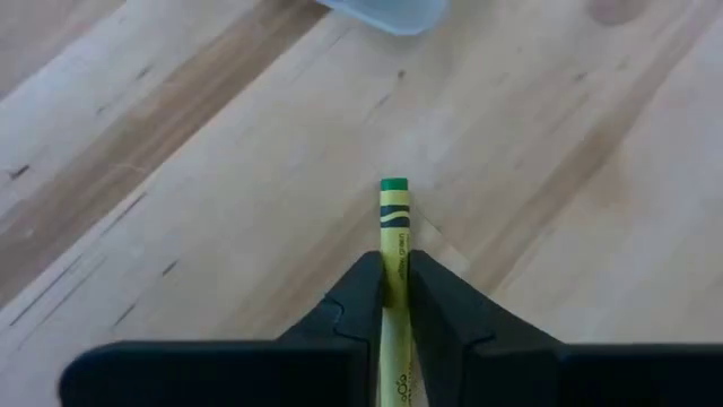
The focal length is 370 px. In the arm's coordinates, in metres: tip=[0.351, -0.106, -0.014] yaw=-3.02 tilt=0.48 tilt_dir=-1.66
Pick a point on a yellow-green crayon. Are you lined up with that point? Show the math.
Yellow-green crayon: pixel (393, 226)
Spot straight below the gripper: (398, 271)
Error right in the picture ~ -0.004 m
Error up in the picture ~ 0.013 m
Picture right, in the arm's axes = (cos(yaw), sin(yaw)) = (cos(-3.02), sin(-3.02)) = (-0.993, -0.121)
Picture up, in the arm's axes = (-sin(yaw), cos(yaw)) = (0.121, -0.993)
Move = error right * picture right + error up * picture up = -0.004 * (-0.993, -0.121) + 0.013 * (0.121, -0.993) = (0.006, -0.012) m
Target = tip + move = (0.351, -0.106) + (0.006, -0.012) = (0.357, -0.118) m
Length of the move = sqrt(0.006**2 + (-0.012)**2) = 0.013 m
Lined up (within 0.02 m)? 0.013 < 0.02, so yes
